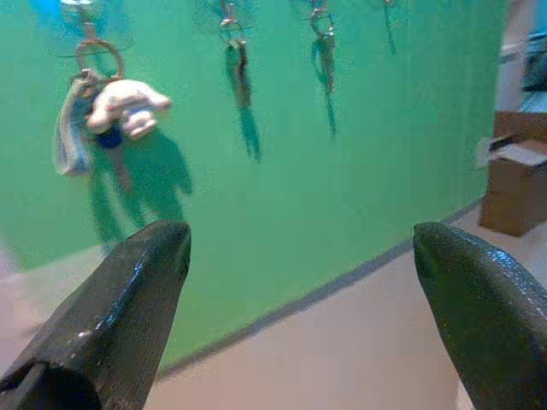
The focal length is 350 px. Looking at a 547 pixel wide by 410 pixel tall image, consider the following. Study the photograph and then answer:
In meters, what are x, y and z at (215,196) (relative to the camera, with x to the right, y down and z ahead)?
(-0.048, -0.009, 0.281)

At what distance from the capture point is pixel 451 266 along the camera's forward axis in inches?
3.28

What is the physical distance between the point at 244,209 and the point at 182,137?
0.081m

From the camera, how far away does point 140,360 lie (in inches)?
2.73

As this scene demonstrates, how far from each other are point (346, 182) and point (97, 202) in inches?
9.17

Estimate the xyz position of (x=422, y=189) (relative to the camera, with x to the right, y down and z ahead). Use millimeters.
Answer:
(186, -23, 439)

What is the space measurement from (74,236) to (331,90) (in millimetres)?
242

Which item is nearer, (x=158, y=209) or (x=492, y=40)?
(x=158, y=209)

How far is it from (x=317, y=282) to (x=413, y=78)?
247 millimetres

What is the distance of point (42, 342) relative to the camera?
5.6 cm

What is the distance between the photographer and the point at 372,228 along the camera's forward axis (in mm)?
405

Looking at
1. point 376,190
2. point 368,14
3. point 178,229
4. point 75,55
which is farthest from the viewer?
point 376,190

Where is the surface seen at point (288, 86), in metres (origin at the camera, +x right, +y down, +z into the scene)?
(0.011, -0.102, 0.294)

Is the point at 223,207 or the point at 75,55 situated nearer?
the point at 75,55

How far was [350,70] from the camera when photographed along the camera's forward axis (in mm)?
327

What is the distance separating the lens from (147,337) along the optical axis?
0.072 meters

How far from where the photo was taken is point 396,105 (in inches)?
14.72

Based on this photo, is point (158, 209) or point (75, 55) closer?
point (75, 55)

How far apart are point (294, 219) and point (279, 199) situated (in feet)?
0.094

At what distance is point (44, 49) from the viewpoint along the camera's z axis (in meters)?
0.195

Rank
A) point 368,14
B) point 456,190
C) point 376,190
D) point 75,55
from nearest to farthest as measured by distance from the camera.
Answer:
1. point 75,55
2. point 368,14
3. point 376,190
4. point 456,190

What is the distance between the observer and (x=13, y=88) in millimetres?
193
